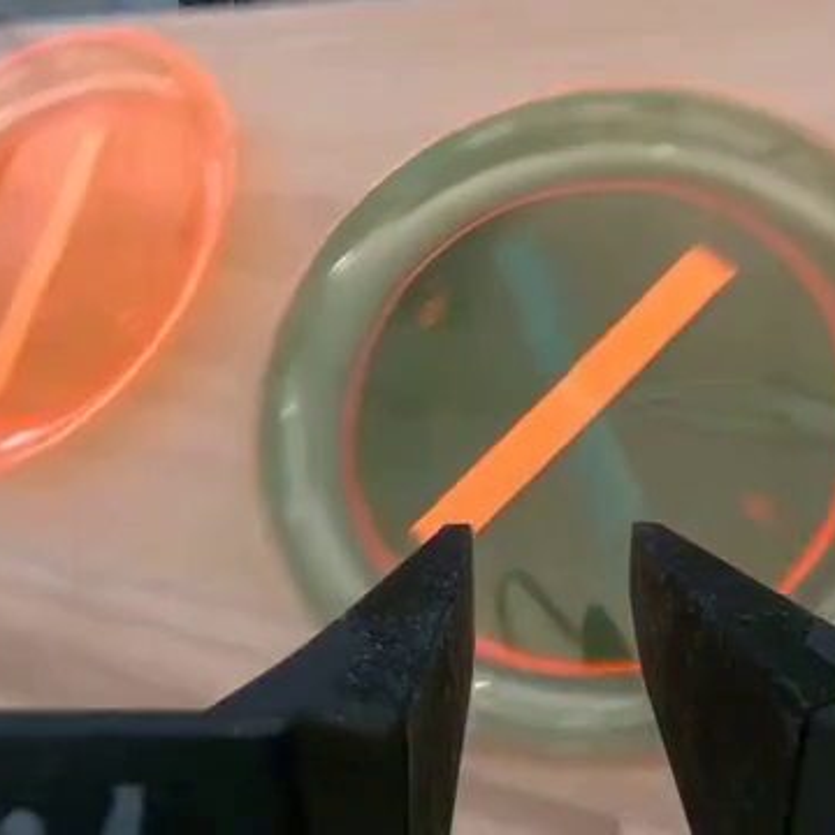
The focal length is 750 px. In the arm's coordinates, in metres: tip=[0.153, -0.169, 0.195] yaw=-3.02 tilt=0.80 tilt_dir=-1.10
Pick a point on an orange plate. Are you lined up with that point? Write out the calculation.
Orange plate: at (26, 244)
Spot straight below the gripper: (627, 608)
Offset right in the image ≈ -0.191 m
Offset up in the image ≈ 0.124 m
Image right, in the arm's axes = (cos(yaw), sin(yaw)) = (cos(-3.02), sin(-3.02)) = (-0.993, -0.121)
Image up, in the arm's axes = (-sin(yaw), cos(yaw)) = (0.121, -0.993)
Move = offset right · image right + offset up · image up = -0.191 · (-0.993, -0.121) + 0.124 · (0.121, -0.993) = (0.205, -0.100) m
New position = tip + move = (0.153, -0.169) + (0.205, -0.100) = (0.358, -0.269) m
Length of the move = √(0.205² + (-0.100)²) = 0.228 m
Lined up (within 0.02 m)? 0.228 ≥ 0.02, so no
